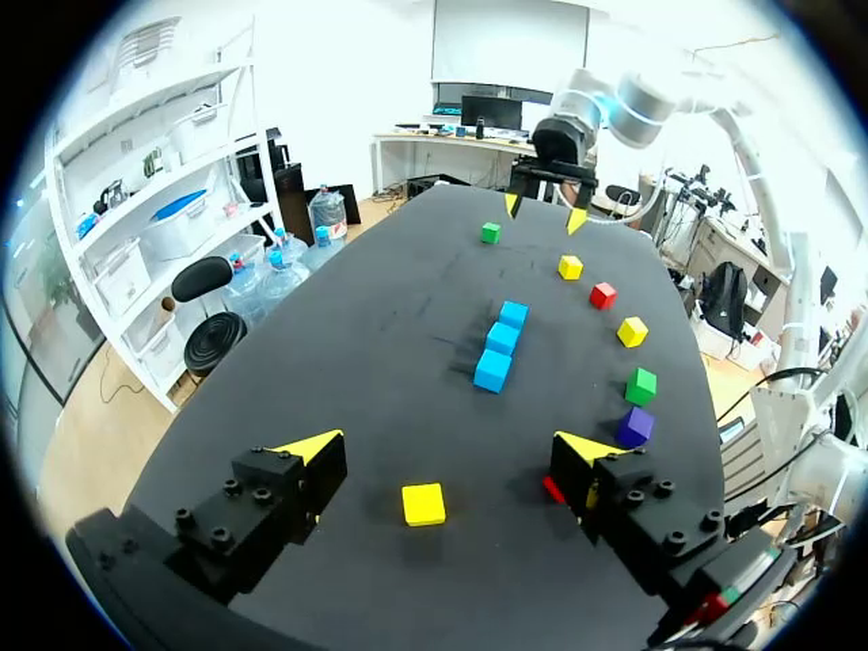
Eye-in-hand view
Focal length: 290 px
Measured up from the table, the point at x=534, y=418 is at 0.0 centimetres.
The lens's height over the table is 25.6 centimetres.
